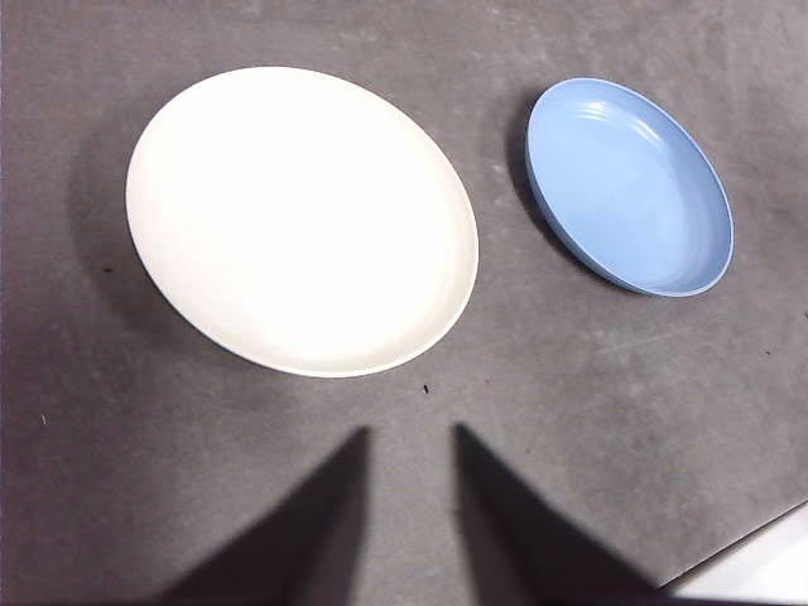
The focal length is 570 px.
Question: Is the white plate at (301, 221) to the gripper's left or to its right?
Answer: Left, as far as I can tell.

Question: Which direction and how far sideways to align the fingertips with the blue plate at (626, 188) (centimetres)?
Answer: Should be 18 cm right.

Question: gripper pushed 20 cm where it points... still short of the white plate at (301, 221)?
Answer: Yep

